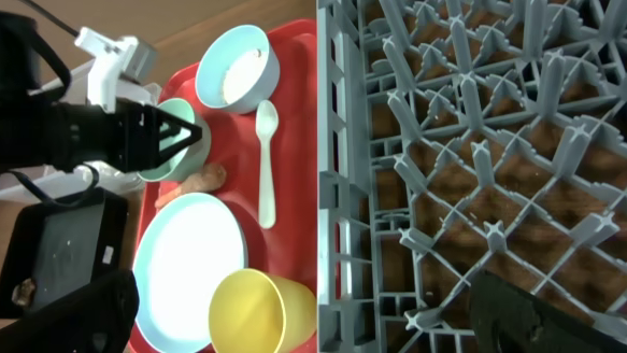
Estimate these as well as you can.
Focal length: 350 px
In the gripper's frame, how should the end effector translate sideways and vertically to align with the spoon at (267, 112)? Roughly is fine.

Left 0.05 metres; down 0.06 metres

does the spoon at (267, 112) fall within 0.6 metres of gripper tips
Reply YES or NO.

YES

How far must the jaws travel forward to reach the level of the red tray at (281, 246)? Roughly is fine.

0.23 metres

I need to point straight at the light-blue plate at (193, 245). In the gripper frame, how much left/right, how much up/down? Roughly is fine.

Left 0.14 metres; down 0.21 metres

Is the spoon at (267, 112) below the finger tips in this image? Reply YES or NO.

NO

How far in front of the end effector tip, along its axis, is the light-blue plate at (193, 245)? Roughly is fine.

0.28 metres

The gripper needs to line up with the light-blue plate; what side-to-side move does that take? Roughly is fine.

Left 0.14 metres

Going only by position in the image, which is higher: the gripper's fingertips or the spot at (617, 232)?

The spot at (617, 232)

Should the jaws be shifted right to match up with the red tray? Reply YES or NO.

NO

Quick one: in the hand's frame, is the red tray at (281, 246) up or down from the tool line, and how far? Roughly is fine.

Down 0.17 metres

